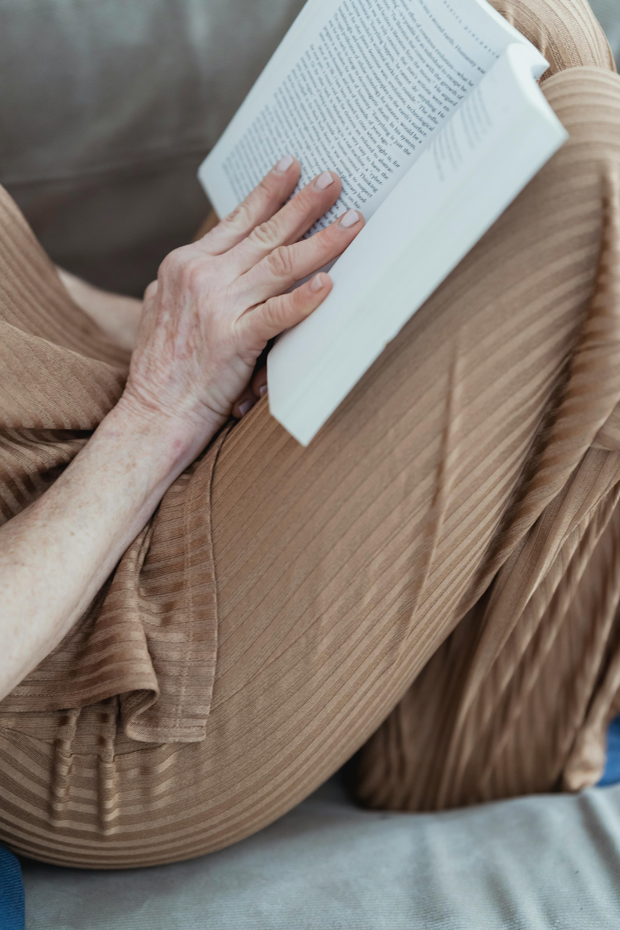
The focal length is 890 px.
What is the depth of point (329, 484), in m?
0.453
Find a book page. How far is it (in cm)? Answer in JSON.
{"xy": [415, 240], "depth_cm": 40.9}
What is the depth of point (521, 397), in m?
0.433
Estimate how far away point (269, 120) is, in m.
0.539
